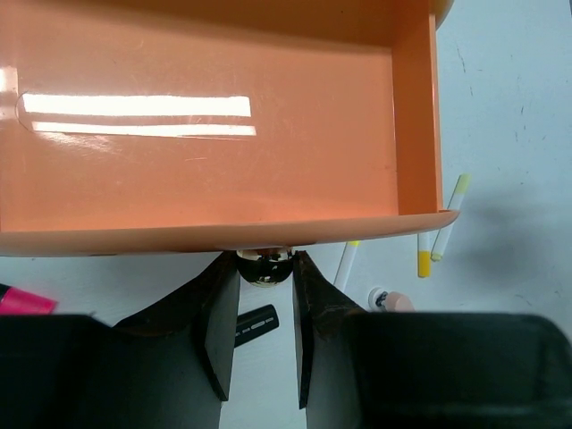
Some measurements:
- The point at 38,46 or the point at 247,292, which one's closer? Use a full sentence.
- Comparing the point at 247,292 and the point at 38,46, the smaller distance from the camera belongs to the point at 38,46.
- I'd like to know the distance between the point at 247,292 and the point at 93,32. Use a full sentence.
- The distance of the point at 247,292 from the point at 93,32 is about 250 mm.
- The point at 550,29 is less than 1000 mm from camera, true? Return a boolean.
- true
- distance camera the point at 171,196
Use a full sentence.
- The point at 171,196 sits 155 mm from the camera.
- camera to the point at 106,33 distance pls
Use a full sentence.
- The point at 106,33 has a depth from the camera of 145 mm.
